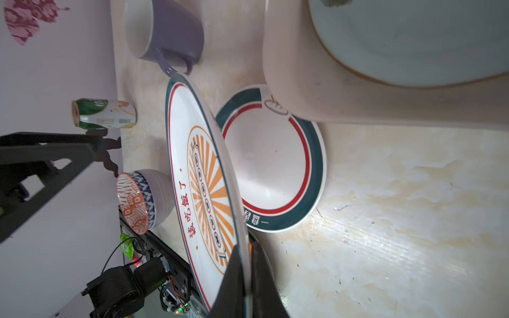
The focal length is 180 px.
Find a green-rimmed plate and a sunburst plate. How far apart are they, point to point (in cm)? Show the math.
Green-rimmed plate: pixel (275, 164), depth ~ 23.9 cm
Sunburst plate: pixel (203, 179), depth ~ 15.7 cm
Difference across the image ~ 7.5 cm
Depth difference = 23.9 - 15.7 = 8.2 cm
Total distance = sqrt(difference across the image**2 + depth difference**2) = sqrt(7.5**2 + 8.2**2) = 11.1 cm
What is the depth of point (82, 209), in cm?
56.2
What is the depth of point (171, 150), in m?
0.206
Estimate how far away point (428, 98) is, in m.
0.146
